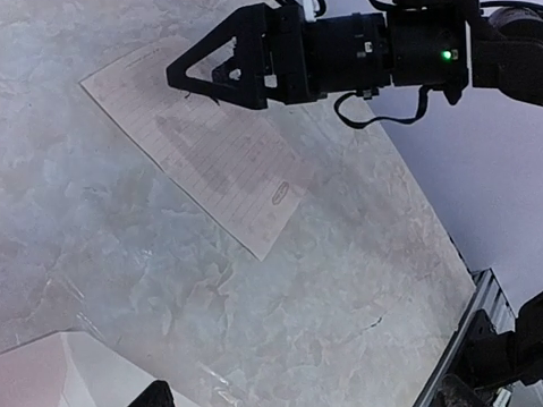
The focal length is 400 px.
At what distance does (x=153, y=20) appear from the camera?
376mm

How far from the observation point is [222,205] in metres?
0.329

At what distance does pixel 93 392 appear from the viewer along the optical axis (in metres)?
0.204

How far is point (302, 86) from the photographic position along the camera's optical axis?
0.245 metres

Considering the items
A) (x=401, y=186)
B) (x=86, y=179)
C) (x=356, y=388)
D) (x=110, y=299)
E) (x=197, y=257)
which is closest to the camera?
(x=110, y=299)

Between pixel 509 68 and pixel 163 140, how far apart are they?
262 mm

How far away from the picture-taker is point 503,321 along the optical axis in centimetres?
55.8

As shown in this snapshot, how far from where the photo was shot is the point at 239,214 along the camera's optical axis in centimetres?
33.6

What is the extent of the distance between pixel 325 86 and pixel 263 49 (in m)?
0.051

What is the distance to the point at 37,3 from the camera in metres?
0.293

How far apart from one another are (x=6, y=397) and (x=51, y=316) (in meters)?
0.058

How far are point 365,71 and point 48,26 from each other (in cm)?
27.2

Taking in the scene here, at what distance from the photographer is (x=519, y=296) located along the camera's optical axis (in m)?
0.586

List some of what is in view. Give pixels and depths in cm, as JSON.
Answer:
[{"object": "envelope", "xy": [37, 393], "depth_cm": 18.4}]

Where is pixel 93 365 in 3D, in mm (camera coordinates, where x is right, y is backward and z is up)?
(-108, -212, -97)

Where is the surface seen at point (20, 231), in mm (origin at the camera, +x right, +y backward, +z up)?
(-158, -219, -18)

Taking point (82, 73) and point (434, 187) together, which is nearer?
point (82, 73)

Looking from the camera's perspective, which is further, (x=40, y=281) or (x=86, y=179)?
(x=86, y=179)
